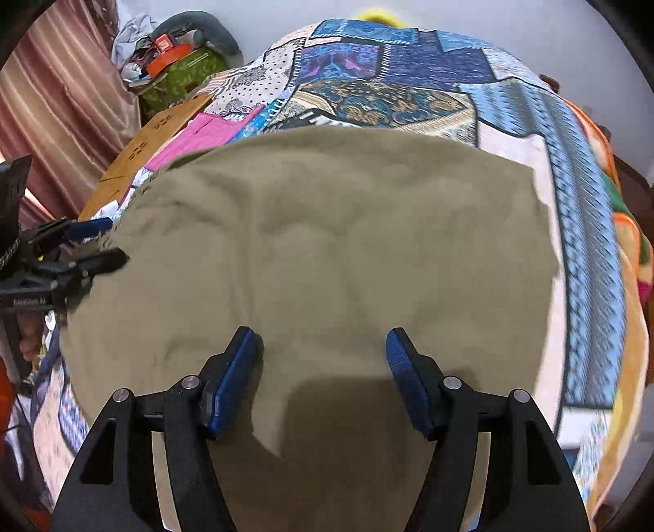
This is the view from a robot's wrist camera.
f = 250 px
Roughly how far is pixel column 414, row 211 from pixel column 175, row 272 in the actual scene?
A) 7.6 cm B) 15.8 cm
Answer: B
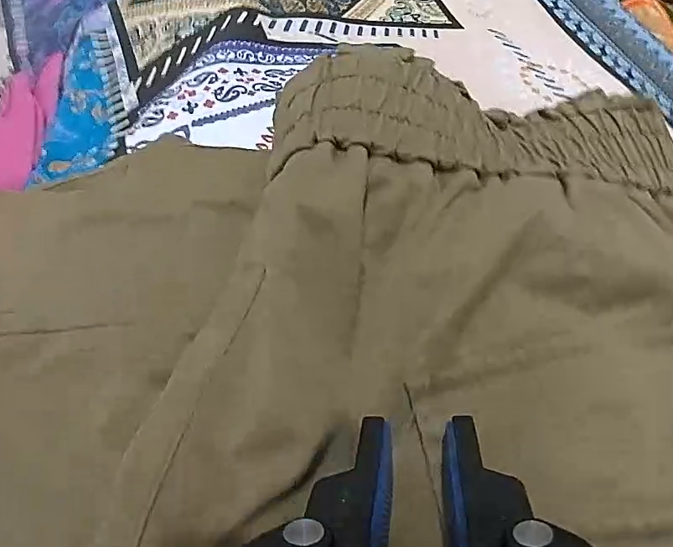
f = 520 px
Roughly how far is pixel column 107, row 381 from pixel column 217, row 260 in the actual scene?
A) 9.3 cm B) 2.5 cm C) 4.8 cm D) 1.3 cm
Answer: C
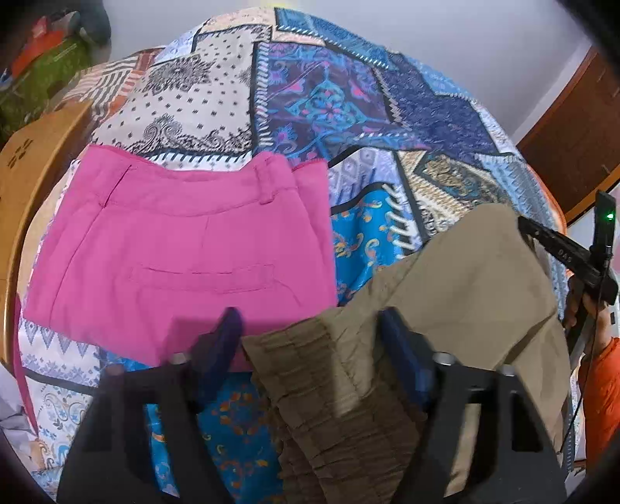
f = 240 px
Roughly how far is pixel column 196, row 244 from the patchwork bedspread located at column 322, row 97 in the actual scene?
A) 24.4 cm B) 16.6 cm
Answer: A
